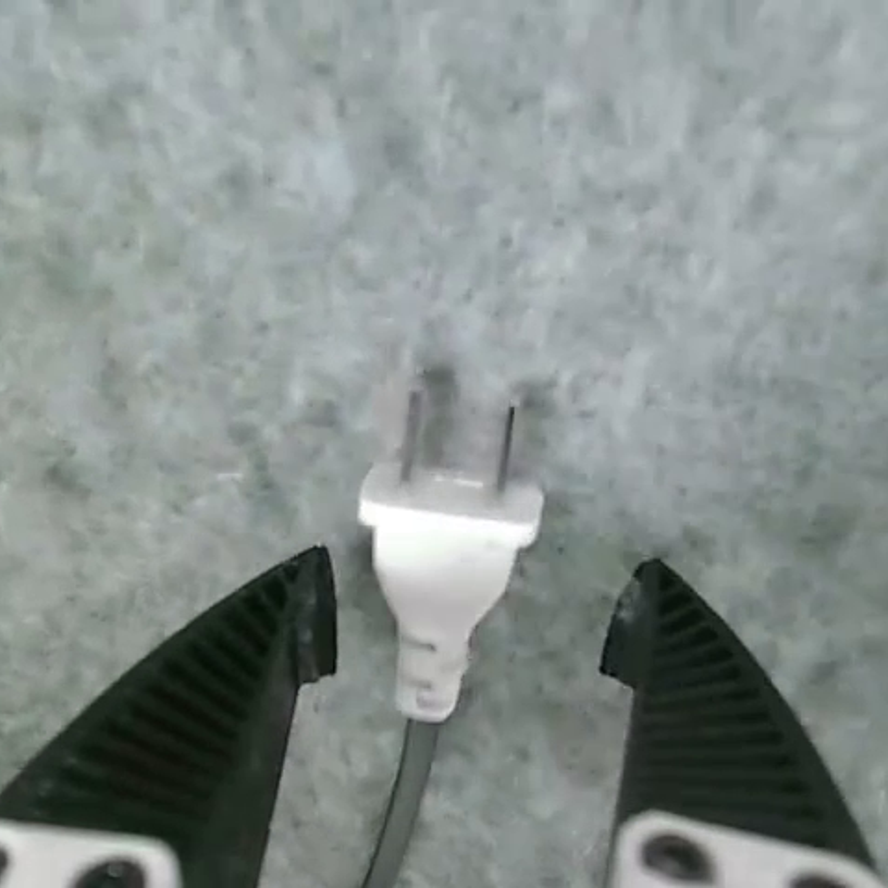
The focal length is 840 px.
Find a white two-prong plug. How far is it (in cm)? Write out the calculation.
Pixel: (450, 528)
Edge pixels: (359, 513), (506, 583)
Apparent size = √((506 - 359)² + (583 - 513)²) = 163 px
Actual size ≈ 2.6 cm
Distance = focal length · actual size / apparent size = 840 · 2.6 / 163 = 13.4 cm
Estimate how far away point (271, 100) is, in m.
0.108
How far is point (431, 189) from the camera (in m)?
0.112
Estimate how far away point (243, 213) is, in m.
0.114
